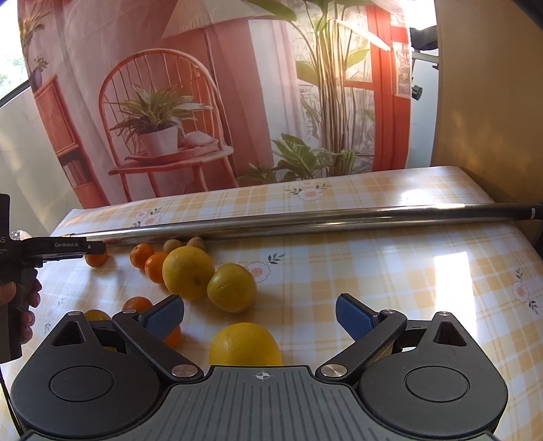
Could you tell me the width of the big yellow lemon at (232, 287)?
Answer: The true width of the big yellow lemon at (232, 287) is 4.5 cm.
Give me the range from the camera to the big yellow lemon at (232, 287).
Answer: The big yellow lemon at (232, 287) is at a depth of 22.0 cm.
